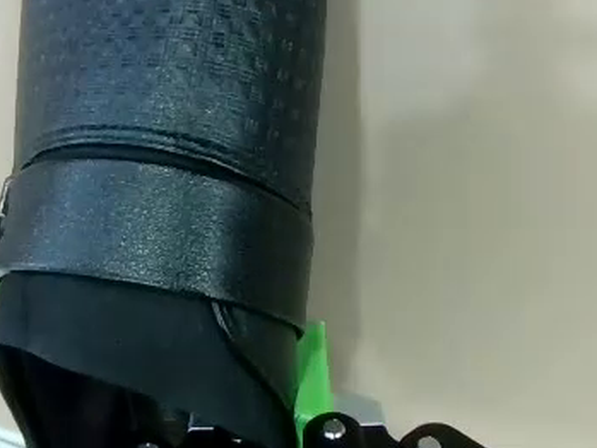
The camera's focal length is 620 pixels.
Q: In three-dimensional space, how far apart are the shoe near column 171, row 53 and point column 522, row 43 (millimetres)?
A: Around 101 mm, point to point.
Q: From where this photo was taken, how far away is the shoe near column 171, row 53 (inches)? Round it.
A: 4 in from the camera.
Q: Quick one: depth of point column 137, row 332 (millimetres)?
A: Point column 137, row 332 sits about 99 mm away.
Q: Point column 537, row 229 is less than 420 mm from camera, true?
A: yes
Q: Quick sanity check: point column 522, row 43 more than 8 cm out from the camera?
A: yes
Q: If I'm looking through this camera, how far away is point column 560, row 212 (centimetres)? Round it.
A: It's 17 cm away.
